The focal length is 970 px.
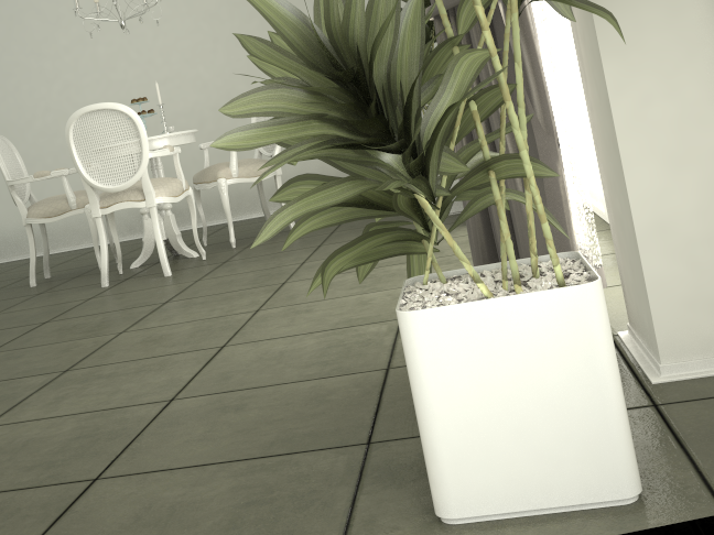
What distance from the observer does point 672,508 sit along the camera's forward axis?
1591 mm

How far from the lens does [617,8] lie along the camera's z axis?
209cm

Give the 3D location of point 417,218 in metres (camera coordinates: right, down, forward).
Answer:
(0.11, -0.09, 1.82)

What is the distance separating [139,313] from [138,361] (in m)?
1.11

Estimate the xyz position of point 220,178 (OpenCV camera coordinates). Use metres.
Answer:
(-0.91, -0.59, 6.44)

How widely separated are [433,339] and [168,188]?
435 cm

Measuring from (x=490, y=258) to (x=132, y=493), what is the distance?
3.82 feet

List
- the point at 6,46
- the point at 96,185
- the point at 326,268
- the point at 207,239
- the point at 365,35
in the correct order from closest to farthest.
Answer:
the point at 365,35
the point at 326,268
the point at 96,185
the point at 207,239
the point at 6,46

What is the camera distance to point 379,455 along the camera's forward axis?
2046 mm

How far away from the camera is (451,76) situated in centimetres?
163

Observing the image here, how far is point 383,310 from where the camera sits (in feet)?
11.5

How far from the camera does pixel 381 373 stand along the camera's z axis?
2665 mm

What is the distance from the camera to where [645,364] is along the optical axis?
7.60 feet

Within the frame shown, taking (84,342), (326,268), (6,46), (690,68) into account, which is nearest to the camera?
(326,268)

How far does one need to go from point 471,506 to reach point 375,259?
498 mm

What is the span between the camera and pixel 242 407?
2575mm

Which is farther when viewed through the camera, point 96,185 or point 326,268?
point 96,185

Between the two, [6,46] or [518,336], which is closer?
[518,336]

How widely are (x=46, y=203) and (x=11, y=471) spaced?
4297 mm

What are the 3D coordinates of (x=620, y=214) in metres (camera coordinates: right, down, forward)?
(0.61, -0.13, 2.32)

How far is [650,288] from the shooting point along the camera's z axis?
218cm

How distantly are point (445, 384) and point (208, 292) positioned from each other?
3.21 m

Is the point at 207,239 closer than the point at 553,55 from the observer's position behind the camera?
No
